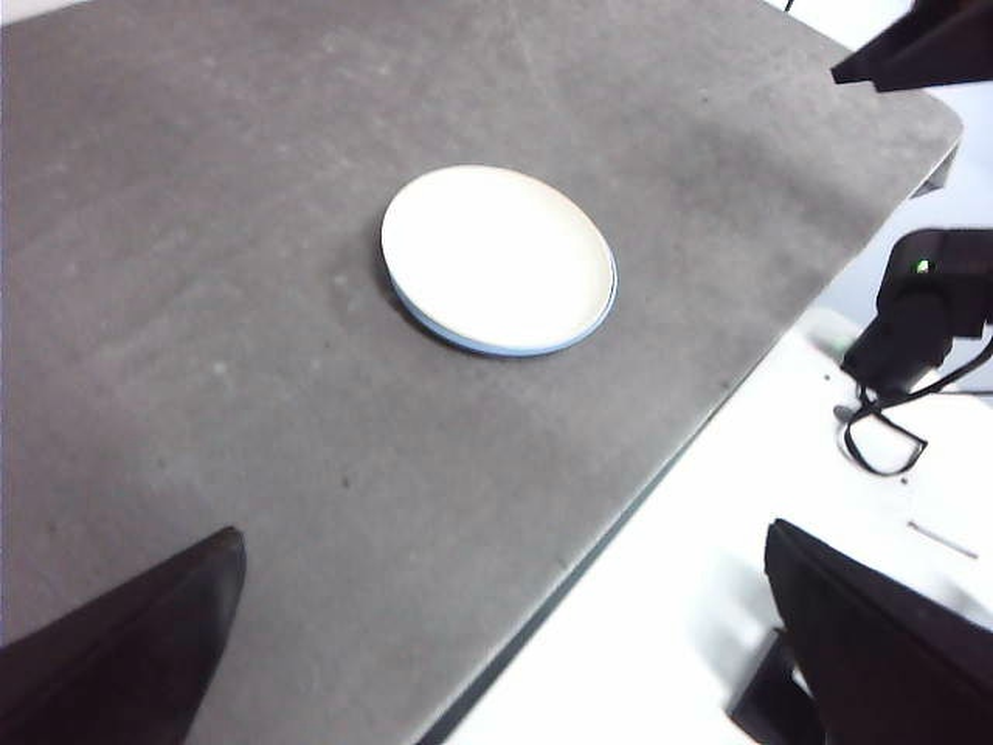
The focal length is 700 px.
Prompt: Before the grasp: does the white plate seen at (498,263) fit within a 10 inches grip aperture?
Response: Yes.

Prompt: In this picture, how far from the camera is the white plate seen at (498,263)? Report lengths in inches.
Response: That's 24.2 inches.

